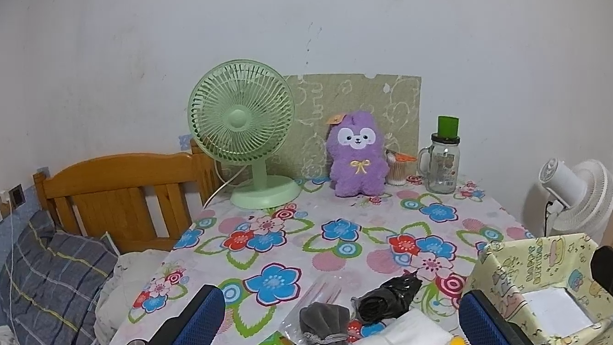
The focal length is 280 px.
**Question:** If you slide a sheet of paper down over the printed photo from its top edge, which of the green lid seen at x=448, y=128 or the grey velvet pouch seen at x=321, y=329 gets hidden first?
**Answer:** the green lid

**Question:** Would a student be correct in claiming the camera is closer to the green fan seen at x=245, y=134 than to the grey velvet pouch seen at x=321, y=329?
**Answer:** no

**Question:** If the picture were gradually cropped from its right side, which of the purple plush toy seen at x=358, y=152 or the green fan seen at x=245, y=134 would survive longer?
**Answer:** the green fan

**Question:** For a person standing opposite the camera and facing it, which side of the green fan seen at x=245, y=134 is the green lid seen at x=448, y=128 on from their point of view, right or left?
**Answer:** left

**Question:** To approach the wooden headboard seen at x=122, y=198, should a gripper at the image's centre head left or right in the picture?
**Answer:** left

